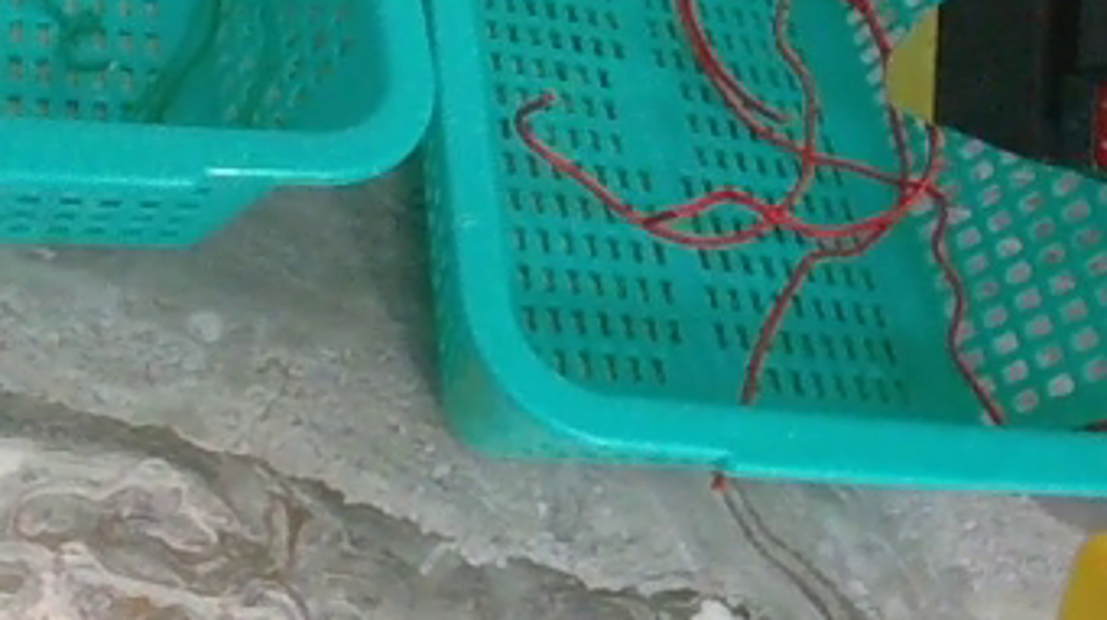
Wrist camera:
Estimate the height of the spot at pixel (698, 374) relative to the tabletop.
0.0 inches
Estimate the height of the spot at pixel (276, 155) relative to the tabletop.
4.1 inches
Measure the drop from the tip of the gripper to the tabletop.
10.1 inches
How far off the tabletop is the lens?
13.6 inches
